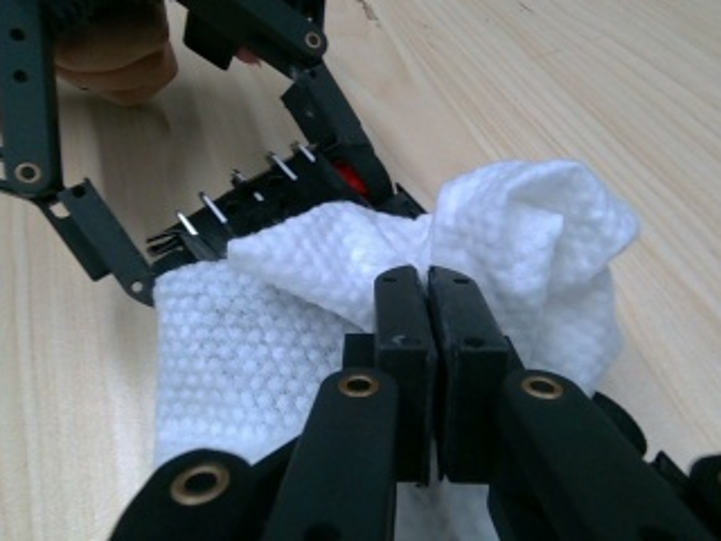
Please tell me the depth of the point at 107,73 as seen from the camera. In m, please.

0.181 m.

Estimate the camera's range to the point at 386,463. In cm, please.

5.4 cm.

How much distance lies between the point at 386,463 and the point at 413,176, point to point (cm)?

15.4 cm.

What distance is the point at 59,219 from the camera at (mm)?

132 mm.

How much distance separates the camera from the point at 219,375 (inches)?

3.9 in.

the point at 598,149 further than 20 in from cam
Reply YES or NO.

NO.

